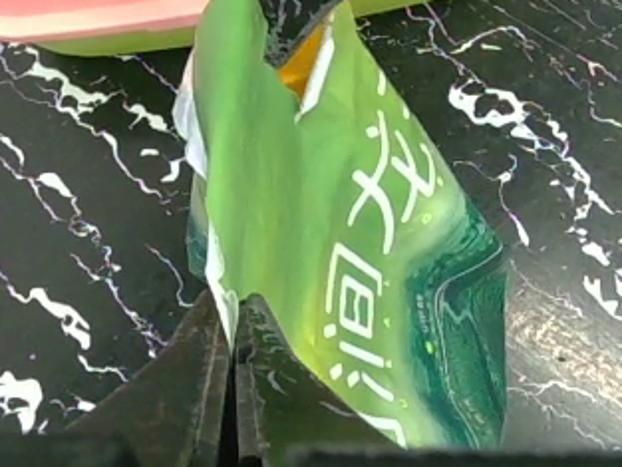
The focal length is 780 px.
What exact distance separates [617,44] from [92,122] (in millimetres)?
311

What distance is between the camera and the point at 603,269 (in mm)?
413

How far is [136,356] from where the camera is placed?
0.346ft

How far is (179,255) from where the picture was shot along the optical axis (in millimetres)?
450

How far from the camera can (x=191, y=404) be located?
94 millimetres

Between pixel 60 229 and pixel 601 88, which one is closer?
pixel 601 88

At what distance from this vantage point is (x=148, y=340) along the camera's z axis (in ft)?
0.371

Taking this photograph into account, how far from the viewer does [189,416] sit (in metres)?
0.091

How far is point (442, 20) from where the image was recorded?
45.9 cm

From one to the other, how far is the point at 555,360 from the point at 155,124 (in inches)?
10.40

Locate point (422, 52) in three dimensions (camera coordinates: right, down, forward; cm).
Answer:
(6.4, -10.6, 45.6)

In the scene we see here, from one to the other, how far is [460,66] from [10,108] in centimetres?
28.5

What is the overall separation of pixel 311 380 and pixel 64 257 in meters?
0.391

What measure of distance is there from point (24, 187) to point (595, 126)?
0.338m

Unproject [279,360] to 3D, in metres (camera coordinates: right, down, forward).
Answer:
(-0.005, 0.018, 0.109)

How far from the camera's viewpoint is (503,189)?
0.430 meters

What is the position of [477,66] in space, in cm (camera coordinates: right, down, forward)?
(9.4, -9.5, 44.9)

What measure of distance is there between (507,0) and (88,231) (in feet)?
0.926

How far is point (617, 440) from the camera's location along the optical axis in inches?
15.49

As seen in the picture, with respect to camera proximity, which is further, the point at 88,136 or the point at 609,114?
the point at 88,136
